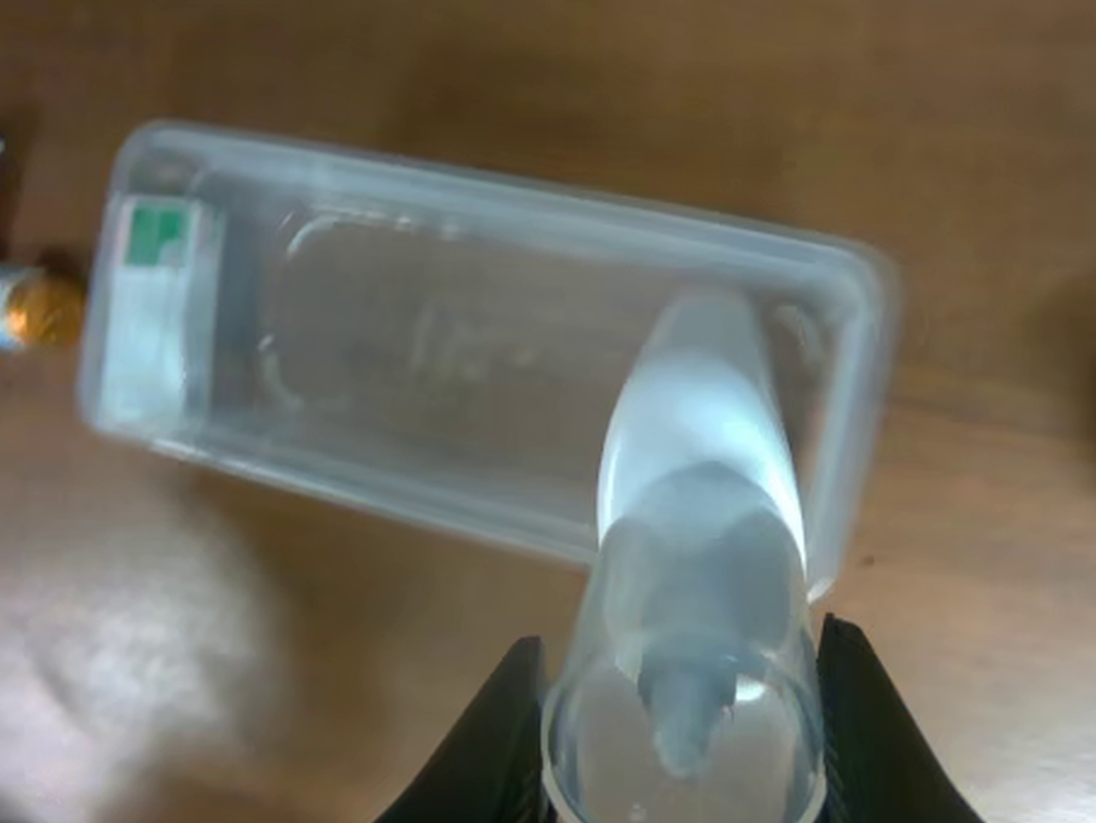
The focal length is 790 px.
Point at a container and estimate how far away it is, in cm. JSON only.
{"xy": [377, 312], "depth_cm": 41.4}
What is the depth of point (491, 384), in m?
0.402
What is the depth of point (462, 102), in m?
0.406
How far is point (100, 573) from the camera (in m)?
0.445
